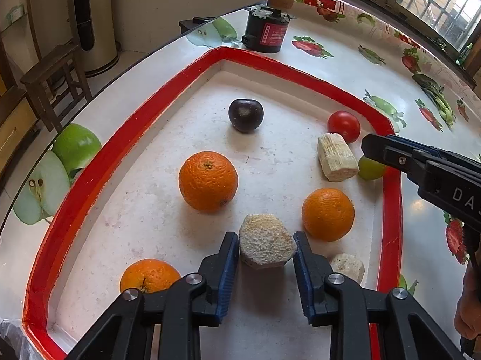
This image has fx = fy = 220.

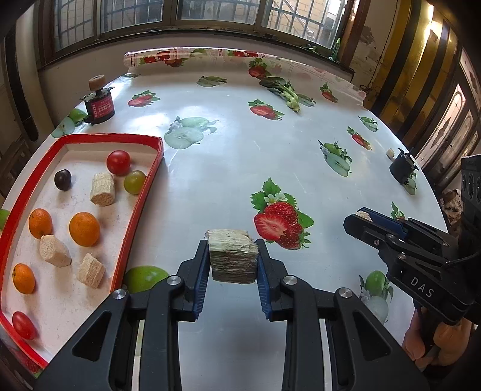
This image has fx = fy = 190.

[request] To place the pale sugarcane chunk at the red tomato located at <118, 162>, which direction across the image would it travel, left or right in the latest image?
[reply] Left
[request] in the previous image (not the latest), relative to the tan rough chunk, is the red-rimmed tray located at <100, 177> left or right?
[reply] Left
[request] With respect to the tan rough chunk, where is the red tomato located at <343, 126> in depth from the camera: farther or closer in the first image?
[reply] Farther
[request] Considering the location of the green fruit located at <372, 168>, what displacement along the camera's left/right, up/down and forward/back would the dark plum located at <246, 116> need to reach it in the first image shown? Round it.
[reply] 0.11m to the right, 0.04m down and 0.01m forward
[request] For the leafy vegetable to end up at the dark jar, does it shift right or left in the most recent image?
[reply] Left
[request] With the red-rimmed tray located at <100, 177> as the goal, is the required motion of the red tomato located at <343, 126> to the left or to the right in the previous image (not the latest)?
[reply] Left
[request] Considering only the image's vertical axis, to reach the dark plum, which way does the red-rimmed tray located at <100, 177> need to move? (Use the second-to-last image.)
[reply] Up
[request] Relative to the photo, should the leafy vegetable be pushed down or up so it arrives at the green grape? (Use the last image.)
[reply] Down
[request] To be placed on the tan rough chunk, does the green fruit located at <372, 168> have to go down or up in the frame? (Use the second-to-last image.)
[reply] Down
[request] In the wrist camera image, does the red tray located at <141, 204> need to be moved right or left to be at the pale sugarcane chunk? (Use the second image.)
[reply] Right
